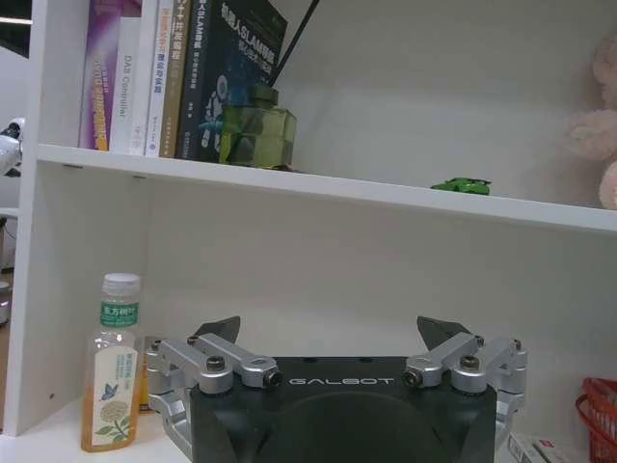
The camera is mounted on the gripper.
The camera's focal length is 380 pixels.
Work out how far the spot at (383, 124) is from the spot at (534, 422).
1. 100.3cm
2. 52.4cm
2. 52.4cm

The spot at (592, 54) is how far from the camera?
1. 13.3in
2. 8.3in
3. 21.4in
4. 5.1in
3. 21.4in

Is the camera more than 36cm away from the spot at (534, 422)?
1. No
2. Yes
2. Yes

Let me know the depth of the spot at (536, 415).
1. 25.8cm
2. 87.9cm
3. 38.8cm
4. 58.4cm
4. 58.4cm

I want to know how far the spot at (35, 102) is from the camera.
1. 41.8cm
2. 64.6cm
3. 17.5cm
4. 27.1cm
1. 41.8cm

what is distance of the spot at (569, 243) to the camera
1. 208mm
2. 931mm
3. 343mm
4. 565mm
4. 565mm

